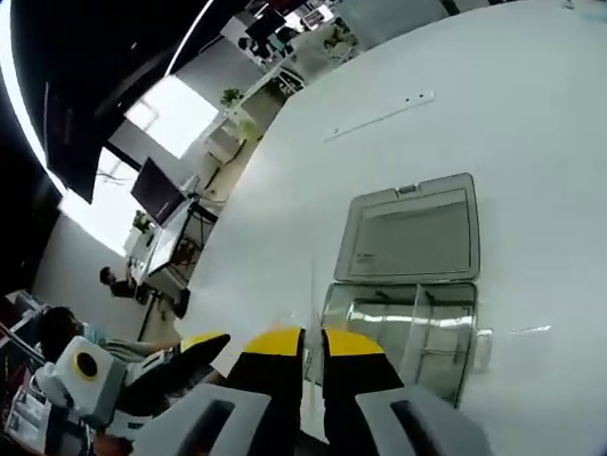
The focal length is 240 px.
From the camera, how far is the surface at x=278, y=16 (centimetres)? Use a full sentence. Relative to the camera, the surface at x=278, y=16 sits at a depth of 274.0cm.
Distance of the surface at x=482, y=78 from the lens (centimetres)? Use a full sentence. The surface at x=482, y=78 lies at roughly 29.9cm from the camera.
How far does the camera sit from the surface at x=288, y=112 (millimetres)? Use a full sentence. From where the picture was taken, the surface at x=288, y=112 is about 989mm away.
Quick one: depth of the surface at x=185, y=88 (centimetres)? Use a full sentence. The estimated depth of the surface at x=185, y=88 from the camera is 409.8cm.
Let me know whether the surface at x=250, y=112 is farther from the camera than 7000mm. no
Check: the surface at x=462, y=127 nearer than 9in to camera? no
